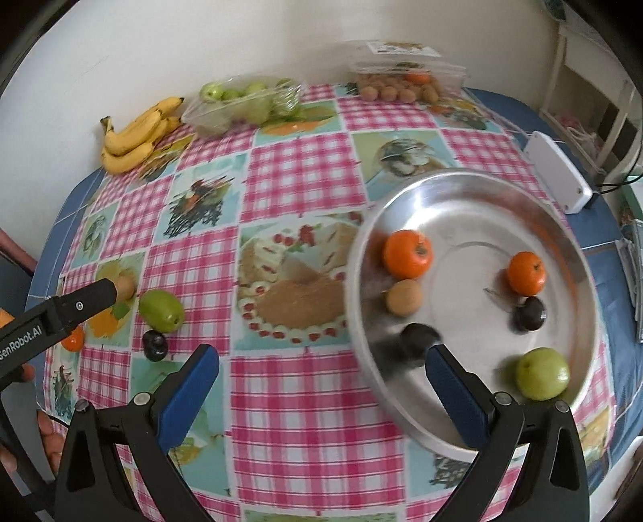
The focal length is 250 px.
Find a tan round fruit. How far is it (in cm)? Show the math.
Pixel: (405, 294)
Edge pixels: (401, 280), (406, 316)
Span in the image = √((406 − 401)² + (316 − 280)²) = 36 px
Actual span ≈ 2.4 cm
Distance from the camera = focal length × actual span / span in the image = 250 × 2.4 / 36 = 16.7 cm
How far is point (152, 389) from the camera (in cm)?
16.8
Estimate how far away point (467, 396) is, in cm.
6.6
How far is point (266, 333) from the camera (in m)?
0.179
